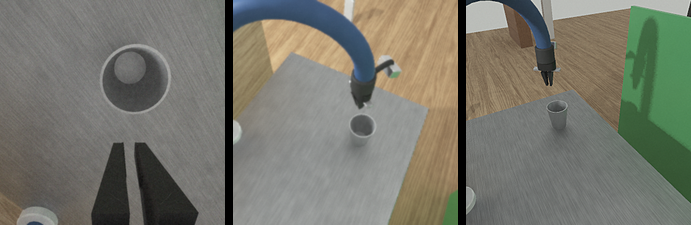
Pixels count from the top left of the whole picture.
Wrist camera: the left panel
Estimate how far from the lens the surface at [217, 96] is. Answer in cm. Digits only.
29.9
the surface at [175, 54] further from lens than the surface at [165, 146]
Nope.
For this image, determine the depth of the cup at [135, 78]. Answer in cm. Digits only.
28.7
